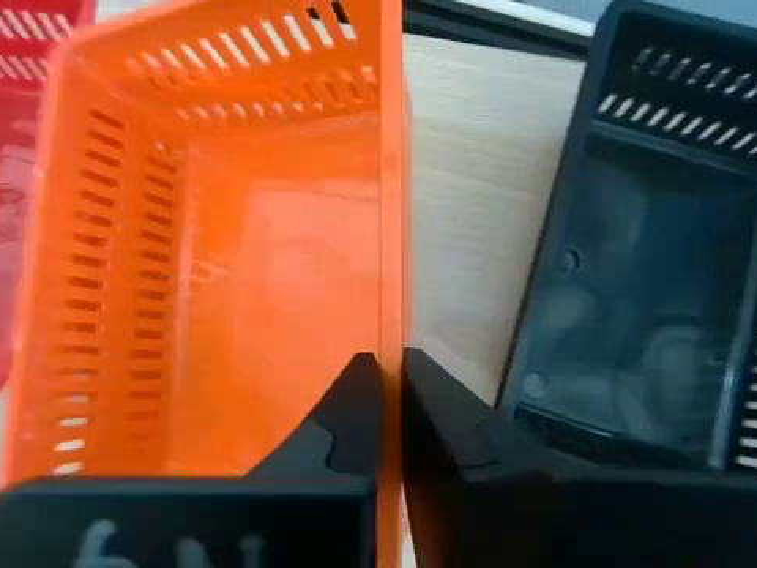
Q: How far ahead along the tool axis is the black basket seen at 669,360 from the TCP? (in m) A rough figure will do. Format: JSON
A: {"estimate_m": 0.11}
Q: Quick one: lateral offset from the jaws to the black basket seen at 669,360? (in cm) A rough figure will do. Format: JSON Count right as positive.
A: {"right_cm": 14}
